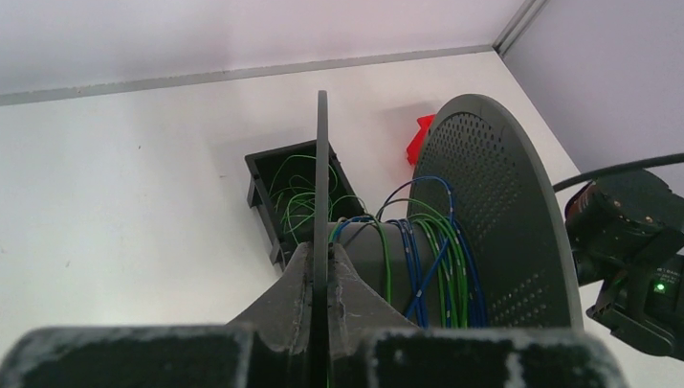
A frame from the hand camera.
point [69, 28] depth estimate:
52.5 centimeters.
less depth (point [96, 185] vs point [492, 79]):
Point [96, 185].
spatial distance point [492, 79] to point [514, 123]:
81.2 centimeters.
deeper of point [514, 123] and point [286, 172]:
Point [286, 172].
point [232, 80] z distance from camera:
68.4 centimeters.
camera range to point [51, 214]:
49.9 centimeters.
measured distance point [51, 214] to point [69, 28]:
24.4 centimeters.
